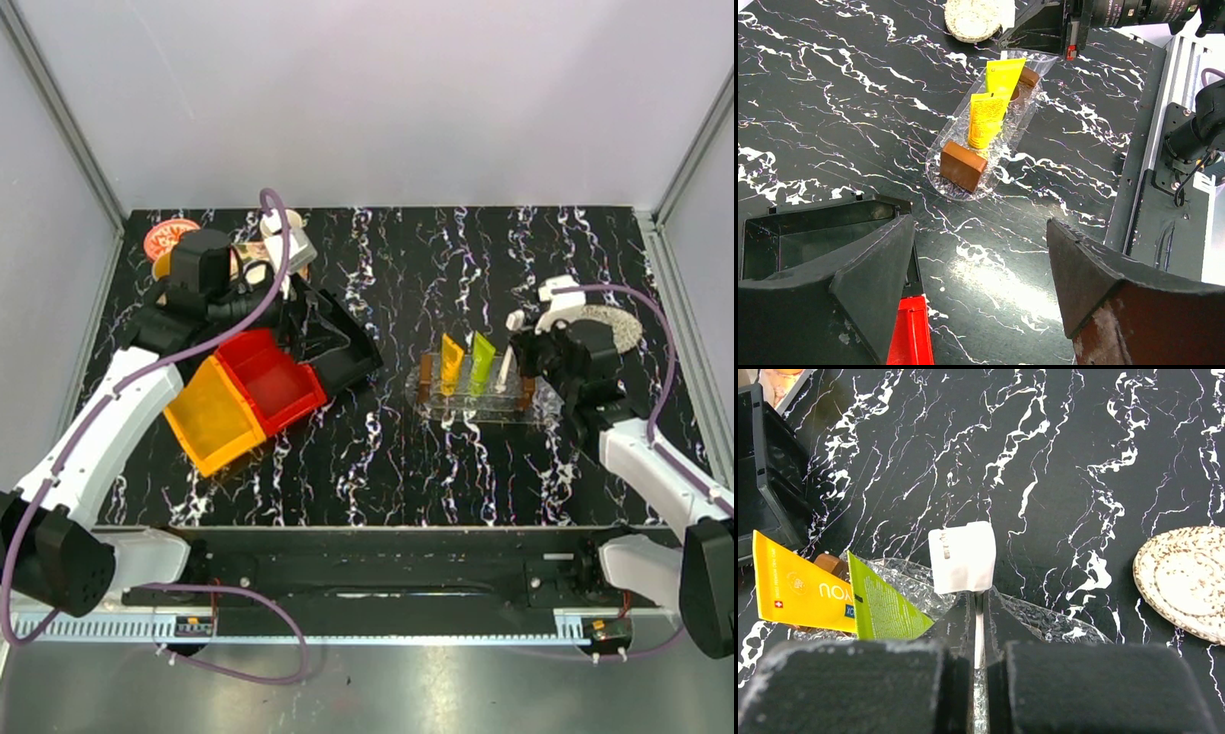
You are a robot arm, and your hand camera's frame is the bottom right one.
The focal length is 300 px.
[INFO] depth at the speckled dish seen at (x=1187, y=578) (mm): 279
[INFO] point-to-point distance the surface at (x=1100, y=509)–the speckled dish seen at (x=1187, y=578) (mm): 106
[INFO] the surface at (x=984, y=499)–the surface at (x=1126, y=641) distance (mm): 201
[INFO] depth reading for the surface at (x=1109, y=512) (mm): 316
